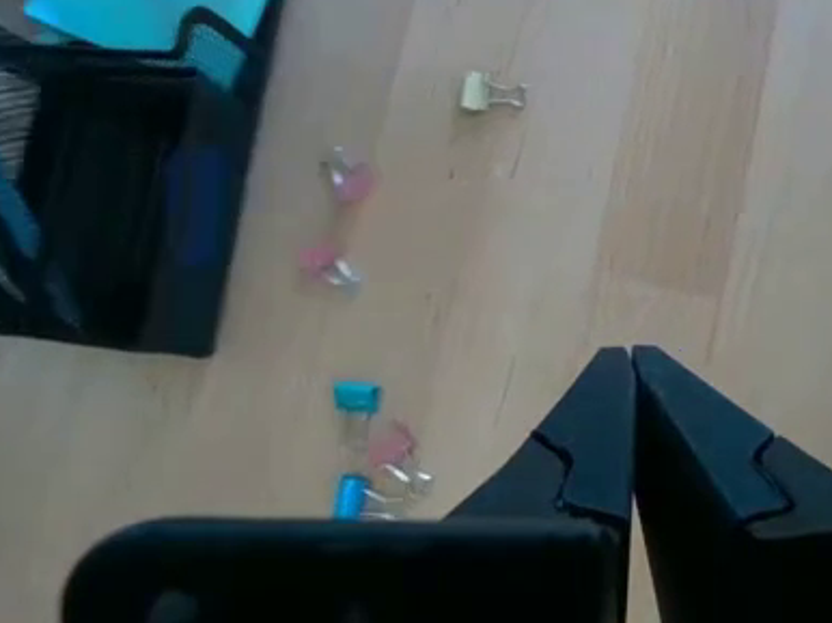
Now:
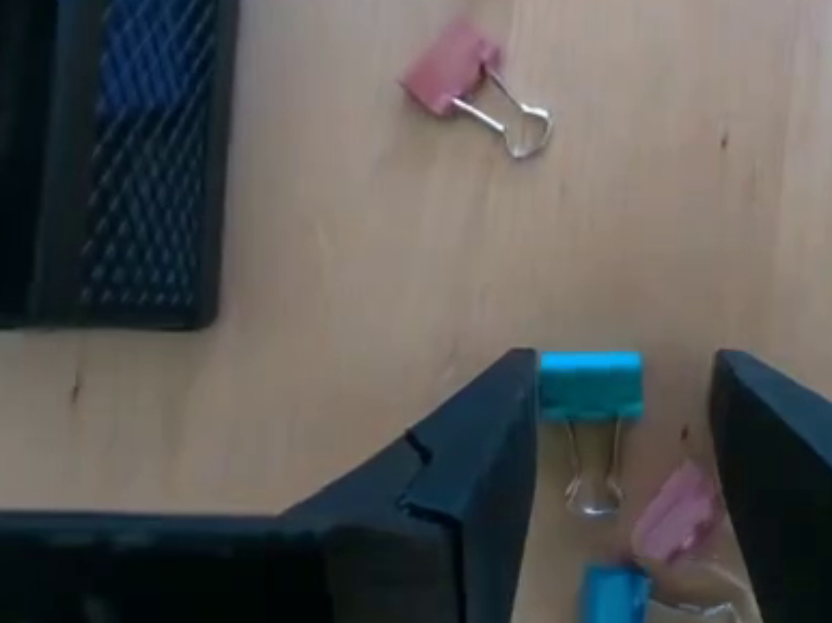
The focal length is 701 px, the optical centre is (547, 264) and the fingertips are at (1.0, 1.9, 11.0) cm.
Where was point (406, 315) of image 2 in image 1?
[291, 358]
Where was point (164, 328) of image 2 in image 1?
[191, 355]
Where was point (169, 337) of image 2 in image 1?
[191, 361]
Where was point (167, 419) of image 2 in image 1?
[186, 398]
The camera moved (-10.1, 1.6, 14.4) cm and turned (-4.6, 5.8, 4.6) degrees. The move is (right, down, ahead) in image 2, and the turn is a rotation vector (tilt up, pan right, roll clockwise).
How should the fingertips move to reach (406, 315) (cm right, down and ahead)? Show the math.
Same point in image 1: (291, 358)
Lens distortion: small
Without the rotation = (291, 358) rotated by (4.6, -5.8, -4.6) degrees = (217, 328)
Disparity in x = 217 - 406 = -189 px
Pixels from centre = 217 - 547 = -330 px
Depth = (focal length × move right - pixels from centre × move ahead) / disparity = (701 × (-10.1) - (-330) × 14.4) / (-189) = (-7080.1 - (-4752)) / (-189) = -2328.1 / (-189) = 12.3 cm
Right of the camera = (x - centre x) × depth / focal length = (406 - 547) × 12.3 / 701 = -2.5 cm
Down from the camera = (y - centre y) × depth / focal length = (315 - 264) × 12.3 / 701 = 0.9 cm
From the fingertips = (right, down, depth) - fingertips = (-2.5, 0.9, 12.3) - (1.0, 1.9, 11.0) = (-3.5, -1.0, 1.3) cm
If I closed now, would that point be between the fingertips? no
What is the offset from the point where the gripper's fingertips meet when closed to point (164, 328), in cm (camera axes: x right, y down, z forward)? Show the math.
Same point in image 1: (191, 355)
Lens distortion: too large to triangulate
Depth ≈ 10.7 cm
Right of the camera = (x - centre x) × depth / focal length = (164 - 547) × 10.7 / 701 = -5.8 cm
Down from the camera = (y - centre y) × depth / focal length = (328 - 264) × 10.7 / 701 = 1.0 cm
From the fingertips = (right, down, depth) - fingertips = (-5.8, 1.0, 10.7) - (1.0, 1.9, 11.0) = (-6.8, -0.9, -0.3) cm
If I closed now, would that point be between the fingertips? no
